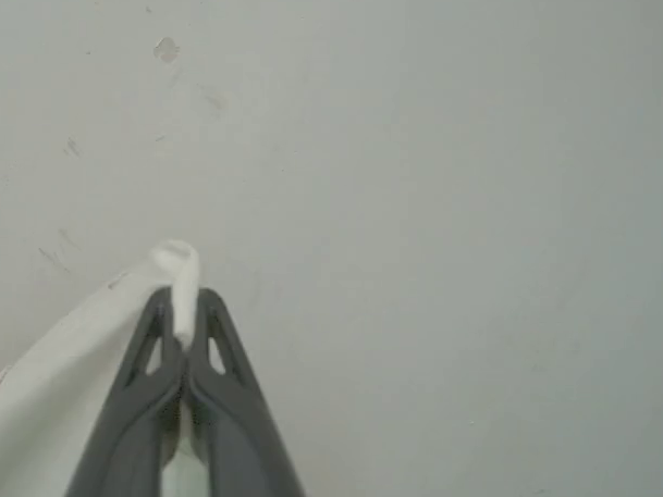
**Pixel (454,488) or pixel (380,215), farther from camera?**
pixel (454,488)

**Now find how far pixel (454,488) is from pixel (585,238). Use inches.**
9.1

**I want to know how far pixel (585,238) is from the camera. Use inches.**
16.9

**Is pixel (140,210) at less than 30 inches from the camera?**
Yes

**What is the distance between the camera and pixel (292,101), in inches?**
14.7

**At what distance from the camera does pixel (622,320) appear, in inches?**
17.9

